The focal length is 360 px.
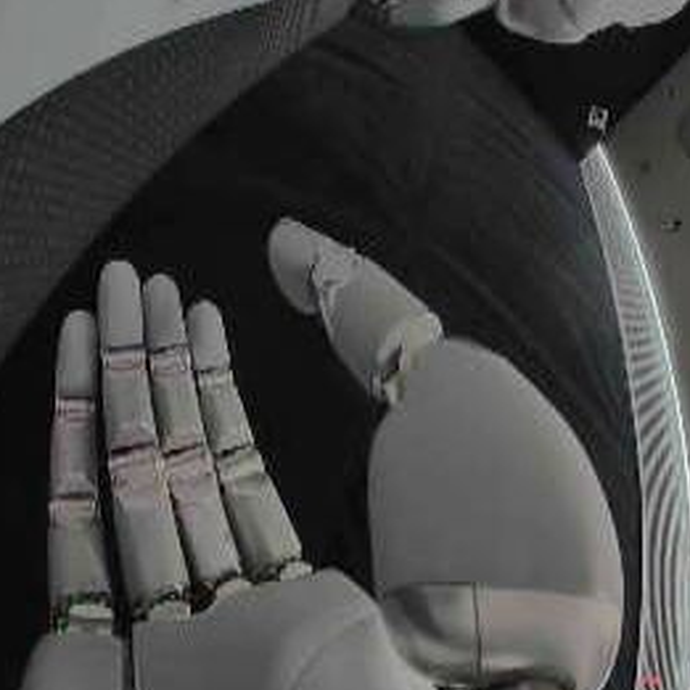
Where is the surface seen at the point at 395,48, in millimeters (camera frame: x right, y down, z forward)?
(267, -1166, 1528)

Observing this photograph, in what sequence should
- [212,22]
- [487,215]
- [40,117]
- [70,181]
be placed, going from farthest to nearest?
[487,215]
[212,22]
[70,181]
[40,117]

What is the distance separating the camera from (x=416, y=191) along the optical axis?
112.1 cm

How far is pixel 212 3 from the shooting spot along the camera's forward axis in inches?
8.19

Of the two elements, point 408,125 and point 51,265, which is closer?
point 51,265

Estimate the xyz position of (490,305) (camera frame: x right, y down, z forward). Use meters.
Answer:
(0.479, -0.107, 1.119)

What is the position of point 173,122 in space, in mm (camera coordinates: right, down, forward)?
(-145, -157, 263)

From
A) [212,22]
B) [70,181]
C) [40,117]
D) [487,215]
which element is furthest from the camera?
[487,215]

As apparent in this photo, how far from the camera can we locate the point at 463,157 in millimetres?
1414

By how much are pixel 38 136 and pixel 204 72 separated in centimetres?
18.2

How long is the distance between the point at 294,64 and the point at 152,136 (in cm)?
102.4

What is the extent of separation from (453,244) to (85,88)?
43.73 inches

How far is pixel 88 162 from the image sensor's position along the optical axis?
178 mm

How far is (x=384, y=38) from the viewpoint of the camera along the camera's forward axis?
1.513m

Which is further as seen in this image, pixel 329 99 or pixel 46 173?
pixel 329 99

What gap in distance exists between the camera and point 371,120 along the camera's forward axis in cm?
114.9

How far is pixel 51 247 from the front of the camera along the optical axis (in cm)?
17.7

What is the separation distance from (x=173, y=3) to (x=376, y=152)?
3.268ft

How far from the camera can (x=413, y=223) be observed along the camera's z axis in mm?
1052

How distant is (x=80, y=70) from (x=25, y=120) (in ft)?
0.117

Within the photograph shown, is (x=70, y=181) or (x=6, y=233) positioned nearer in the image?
(x=6, y=233)

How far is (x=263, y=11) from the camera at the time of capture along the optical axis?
0.299 m

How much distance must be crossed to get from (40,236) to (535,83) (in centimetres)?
306.1
